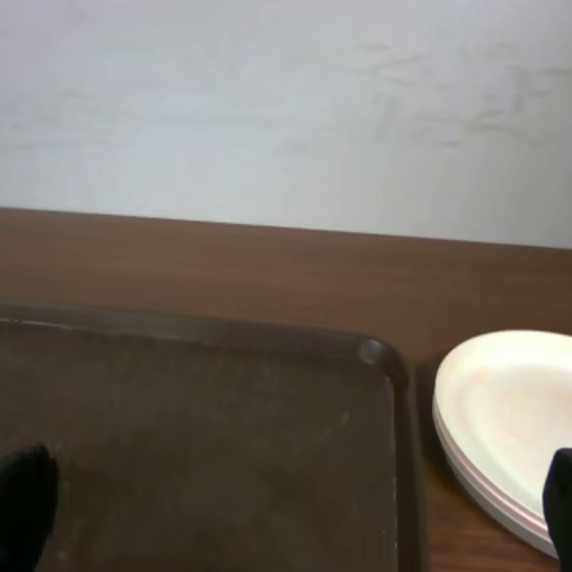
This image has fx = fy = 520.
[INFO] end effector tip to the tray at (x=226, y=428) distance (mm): 256
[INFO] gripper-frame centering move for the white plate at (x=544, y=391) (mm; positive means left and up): -174, -150
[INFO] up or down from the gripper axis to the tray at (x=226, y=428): down
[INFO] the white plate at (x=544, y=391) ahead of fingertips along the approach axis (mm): 230
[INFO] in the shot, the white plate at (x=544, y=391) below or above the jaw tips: above
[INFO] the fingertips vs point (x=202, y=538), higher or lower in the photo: higher
